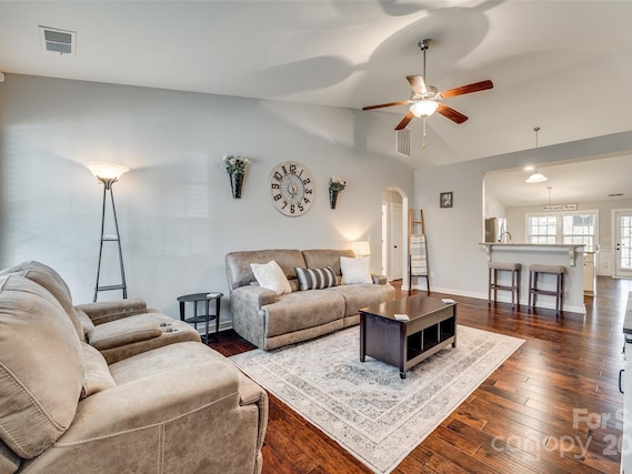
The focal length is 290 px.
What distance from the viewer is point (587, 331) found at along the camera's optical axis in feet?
11.1

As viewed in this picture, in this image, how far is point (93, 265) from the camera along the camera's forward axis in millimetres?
3163

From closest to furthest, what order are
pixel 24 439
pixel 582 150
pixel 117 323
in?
pixel 24 439
pixel 117 323
pixel 582 150

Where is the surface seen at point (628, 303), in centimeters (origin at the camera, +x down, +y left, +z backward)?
(37, -173, -153)

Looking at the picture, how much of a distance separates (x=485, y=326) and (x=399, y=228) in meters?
3.97

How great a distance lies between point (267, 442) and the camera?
5.80 ft

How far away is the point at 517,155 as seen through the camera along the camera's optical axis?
469cm

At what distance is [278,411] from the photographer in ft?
6.79

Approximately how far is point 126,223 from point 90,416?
272 centimetres

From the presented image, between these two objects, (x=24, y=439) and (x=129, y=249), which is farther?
(x=129, y=249)

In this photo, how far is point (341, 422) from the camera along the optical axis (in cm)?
188

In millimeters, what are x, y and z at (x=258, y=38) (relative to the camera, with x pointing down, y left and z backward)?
(-1781, 507, -2673)

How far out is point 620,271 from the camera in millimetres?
7625

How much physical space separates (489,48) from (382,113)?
2435mm

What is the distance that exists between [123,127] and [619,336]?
595 centimetres

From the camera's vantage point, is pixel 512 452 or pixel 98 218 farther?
pixel 98 218

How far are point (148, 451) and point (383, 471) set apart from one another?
112 cm

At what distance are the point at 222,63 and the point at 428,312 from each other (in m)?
3.17

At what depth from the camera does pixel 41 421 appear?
3.02 feet

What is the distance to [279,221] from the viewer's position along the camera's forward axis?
14.3ft

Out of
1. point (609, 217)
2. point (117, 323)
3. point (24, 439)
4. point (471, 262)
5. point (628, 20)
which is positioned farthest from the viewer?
point (609, 217)

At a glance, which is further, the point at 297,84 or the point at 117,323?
the point at 297,84

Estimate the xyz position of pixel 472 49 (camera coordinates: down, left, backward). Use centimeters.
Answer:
(-204, -171, -311)
